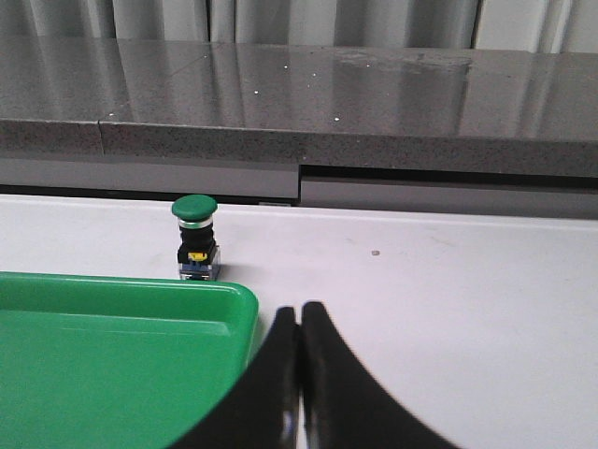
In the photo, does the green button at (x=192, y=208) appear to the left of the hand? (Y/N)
Y
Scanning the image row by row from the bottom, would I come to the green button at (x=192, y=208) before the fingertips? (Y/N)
N
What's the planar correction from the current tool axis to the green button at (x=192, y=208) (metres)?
0.092 m left and 0.060 m down
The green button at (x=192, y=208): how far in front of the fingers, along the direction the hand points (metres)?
~0.265 m
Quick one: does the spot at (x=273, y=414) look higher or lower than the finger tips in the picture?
lower
